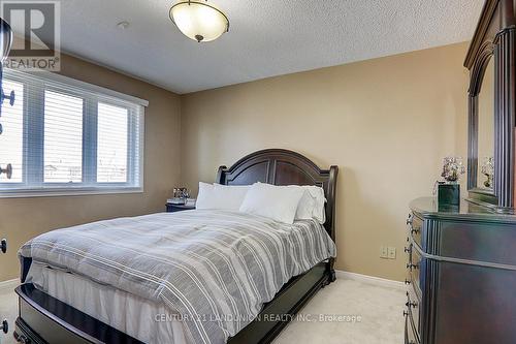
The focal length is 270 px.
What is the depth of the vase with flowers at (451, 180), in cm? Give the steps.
Edge pixels: (453, 156), (445, 210)
Physical size ≈ 27.4 cm
Size in pixels = √((453 − 445)² + (210 − 156)²) = 55 px
Distance = focal length × physical size / size in pixels = 270 × 27.4 / 55 = 134.5 cm
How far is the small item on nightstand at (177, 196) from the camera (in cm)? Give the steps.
Edge pixels: (167, 199), (188, 199)
Physical size ≈ 31.3 cm
Size in pixels = 188 − 167 = 21 px
Distance = focal length × physical size / size in pixels = 270 × 31.3 / 21 = 402.4 cm
